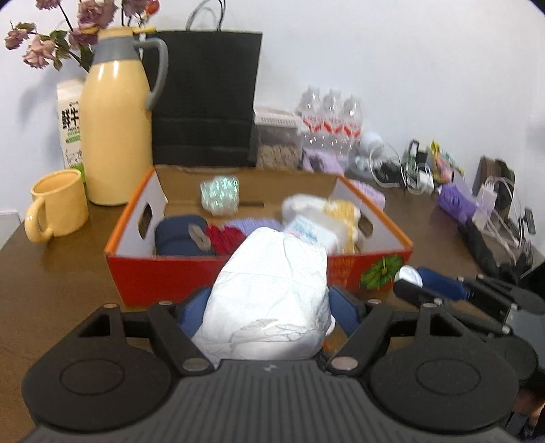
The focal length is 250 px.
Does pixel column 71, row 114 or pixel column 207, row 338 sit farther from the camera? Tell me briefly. Pixel column 71, row 114, by depth.
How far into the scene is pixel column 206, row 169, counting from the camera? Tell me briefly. About 40.6 cm from the camera.
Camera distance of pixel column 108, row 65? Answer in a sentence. Its depth is about 28.5 cm.
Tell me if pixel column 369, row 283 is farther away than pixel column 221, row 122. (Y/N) N
